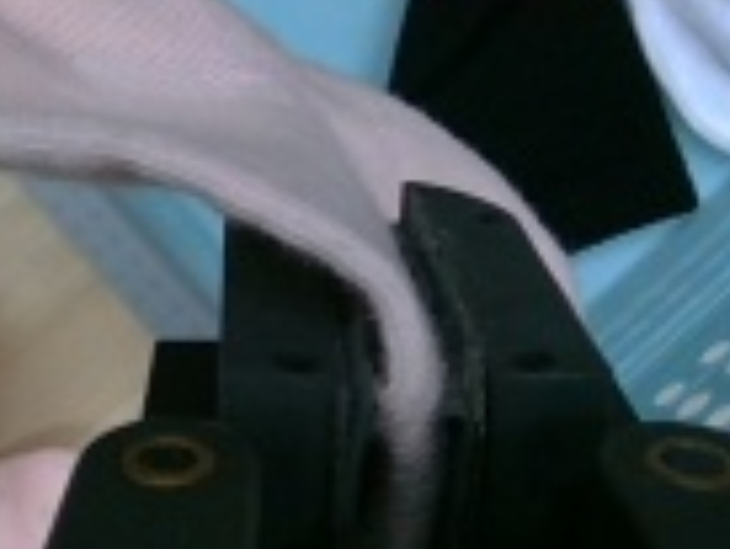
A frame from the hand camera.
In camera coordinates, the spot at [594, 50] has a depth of 0.299 meters.
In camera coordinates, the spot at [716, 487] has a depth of 0.074 meters.
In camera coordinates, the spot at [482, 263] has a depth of 0.101 meters.
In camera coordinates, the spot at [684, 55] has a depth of 0.303 meters.
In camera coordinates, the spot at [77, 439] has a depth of 0.304 meters.
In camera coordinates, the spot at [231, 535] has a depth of 0.067 meters.
